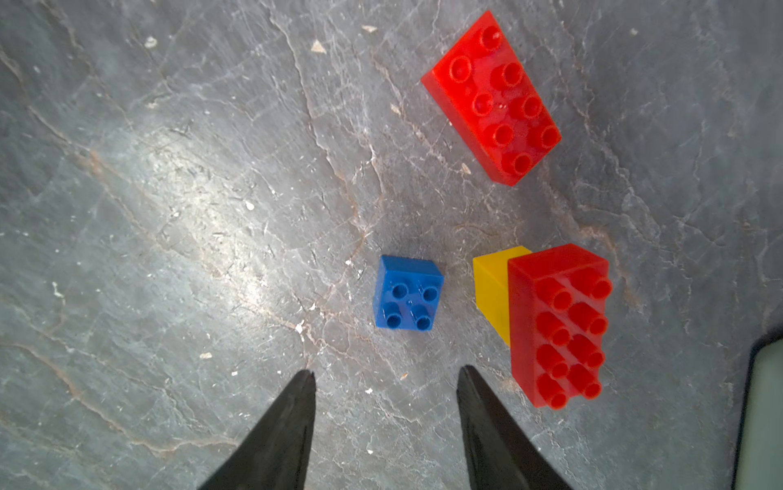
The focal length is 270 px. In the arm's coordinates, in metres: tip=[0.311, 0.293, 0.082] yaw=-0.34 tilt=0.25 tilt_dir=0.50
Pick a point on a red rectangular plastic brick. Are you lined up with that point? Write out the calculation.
Red rectangular plastic brick: pixel (479, 85)
Where the gripper would land: (368, 298)
Offset right in the picture ≈ 0.046 m
Offset up in the picture ≈ 0.100 m
Picture right, in the arm's axes = (cos(yaw), sin(yaw)) = (cos(-0.34), sin(-0.34)) = (0.943, -0.333)
Picture up, in the arm's axes = (-sin(yaw), cos(yaw)) = (0.333, 0.943)
Move = offset right × picture right + offset up × picture up = 0.046 × (0.943, -0.333) + 0.100 × (0.333, 0.943) = (0.077, 0.079) m
Target = tip + move = (0.311, 0.293) + (0.077, 0.079) = (0.388, 0.372) m
Distance to move = √(0.077² + 0.079²) = 0.110 m
Lined up (within 0.02 m)? 0.110 ≥ 0.02, so no
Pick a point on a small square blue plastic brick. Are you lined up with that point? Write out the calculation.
Small square blue plastic brick: pixel (409, 284)
Where the gripper would land: (368, 298)
Offset right in the picture ≈ 0.019 m
Offset up in the picture ≈ 0.014 m
Picture right, in the arm's axes = (cos(yaw), sin(yaw)) = (cos(-0.34), sin(-0.34)) = (0.943, -0.333)
Picture up, in the arm's axes = (-sin(yaw), cos(yaw)) = (0.333, 0.943)
Move = offset right × picture right + offset up × picture up = 0.019 × (0.943, -0.333) + 0.014 × (0.333, 0.943) = (0.023, 0.007) m
Target = tip + move = (0.311, 0.293) + (0.023, 0.007) = (0.334, 0.300) m
Distance to move = √(0.023² + 0.007²) = 0.024 m
Lined up (within 0.02 m)? 0.024 ≥ 0.02, so no
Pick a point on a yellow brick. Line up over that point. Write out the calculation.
Yellow brick: pixel (490, 266)
Where the gripper would land: (368, 298)
Offset right in the picture ≈ 0.066 m
Offset up in the picture ≈ 0.019 m
Picture right, in the arm's axes = (cos(yaw), sin(yaw)) = (cos(-0.34), sin(-0.34)) = (0.943, -0.333)
Picture up, in the arm's axes = (-sin(yaw), cos(yaw)) = (0.333, 0.943)
Move = offset right × picture right + offset up × picture up = 0.066 × (0.943, -0.333) + 0.019 × (0.333, 0.943) = (0.069, -0.004) m
Target = tip + move = (0.311, 0.293) + (0.069, -0.004) = (0.380, 0.289) m
Distance to move = √(0.069² + (-0.004)²) = 0.069 m
Lined up before the move (within 0.02 m)? 0.069 ≥ 0.02, so no
